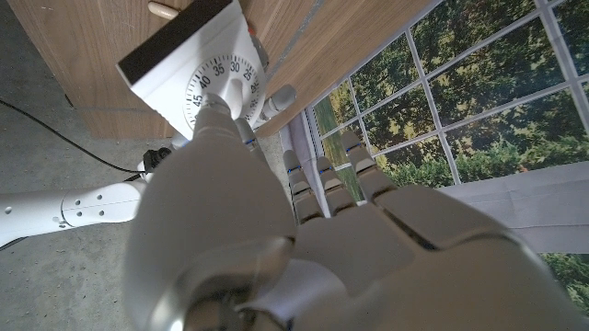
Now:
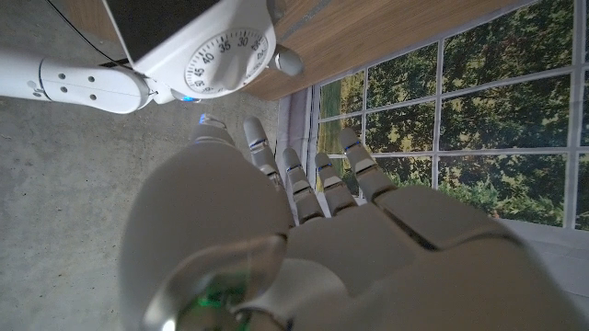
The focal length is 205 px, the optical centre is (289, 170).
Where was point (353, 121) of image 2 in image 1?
[352, 128]
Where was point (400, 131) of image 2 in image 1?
[399, 121]
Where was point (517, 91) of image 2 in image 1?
[495, 48]
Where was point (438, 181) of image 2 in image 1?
[453, 156]
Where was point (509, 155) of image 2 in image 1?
[512, 108]
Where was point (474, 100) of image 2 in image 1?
[458, 70]
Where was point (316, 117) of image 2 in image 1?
[316, 135]
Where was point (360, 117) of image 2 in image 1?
[357, 122]
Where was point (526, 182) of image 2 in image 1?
[541, 127]
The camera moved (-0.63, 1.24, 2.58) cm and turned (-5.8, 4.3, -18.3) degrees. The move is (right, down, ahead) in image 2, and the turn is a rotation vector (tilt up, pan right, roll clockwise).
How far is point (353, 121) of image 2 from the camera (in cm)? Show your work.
Same point in image 1: (352, 128)
Lens distortion: small
With the camera's turn undone = (352, 128) rotated by (5.8, -4.3, 18.3) degrees = (350, 127)
Disparity in y = 127 − 121 = 6 px, too small to triangulate
Estimated depth ≈ 68.6 cm
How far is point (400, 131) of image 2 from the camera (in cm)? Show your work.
Same point in image 1: (399, 121)
Lens distortion: small
With the camera's turn undone = (399, 121) rotated by (5.8, -4.3, 18.3) degrees = (395, 136)
Disparity in x = 395 − 400 = -5 px, too small to triangulate
Estimated depth ≈ 57.0 cm
